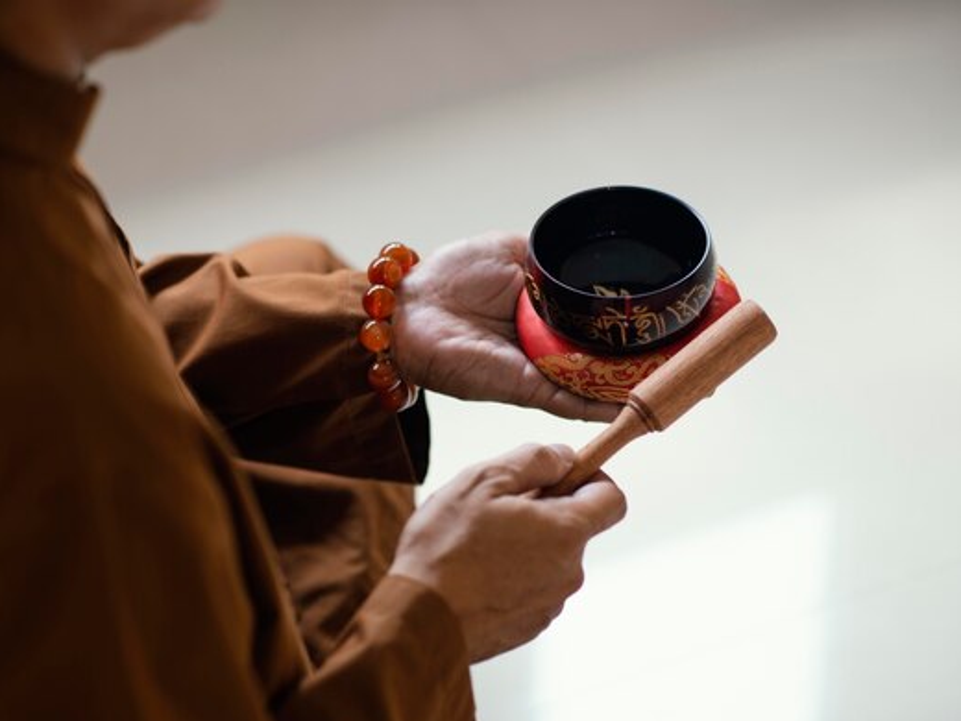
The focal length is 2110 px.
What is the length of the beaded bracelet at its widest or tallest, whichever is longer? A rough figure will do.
Around 78 mm, longest side.
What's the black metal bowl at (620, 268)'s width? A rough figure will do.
Close to 87 mm.
